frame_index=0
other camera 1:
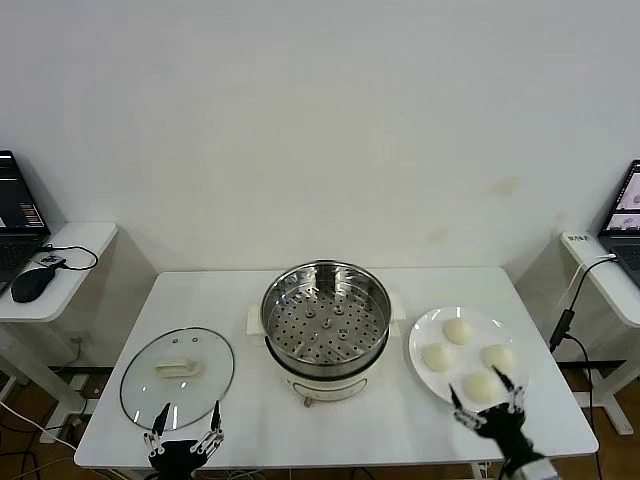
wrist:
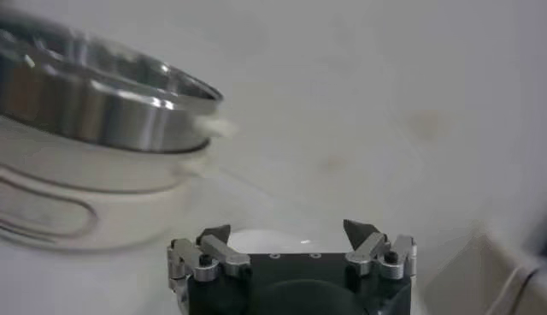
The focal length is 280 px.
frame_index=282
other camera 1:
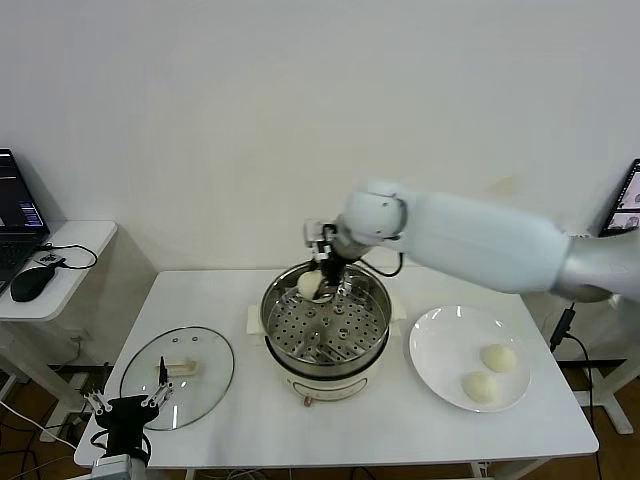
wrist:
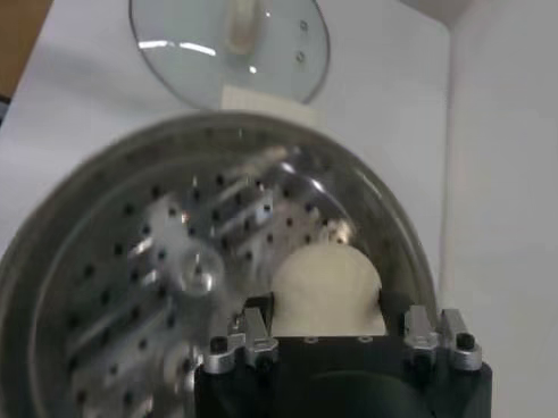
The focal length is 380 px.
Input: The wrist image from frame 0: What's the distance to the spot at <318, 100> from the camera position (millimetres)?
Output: 531 mm.
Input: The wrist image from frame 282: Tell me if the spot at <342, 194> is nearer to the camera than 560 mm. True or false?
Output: True.
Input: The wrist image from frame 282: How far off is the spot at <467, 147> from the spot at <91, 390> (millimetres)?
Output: 586 mm.
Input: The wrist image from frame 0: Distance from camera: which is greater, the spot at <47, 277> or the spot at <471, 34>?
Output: The spot at <471, 34>.
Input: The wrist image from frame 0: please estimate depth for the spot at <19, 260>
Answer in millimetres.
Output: 282 mm.
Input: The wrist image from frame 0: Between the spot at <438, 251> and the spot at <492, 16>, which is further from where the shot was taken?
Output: The spot at <438, 251>.
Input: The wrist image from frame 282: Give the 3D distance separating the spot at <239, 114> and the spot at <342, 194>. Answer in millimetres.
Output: 114 mm.
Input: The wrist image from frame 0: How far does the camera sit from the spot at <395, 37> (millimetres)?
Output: 516 mm.
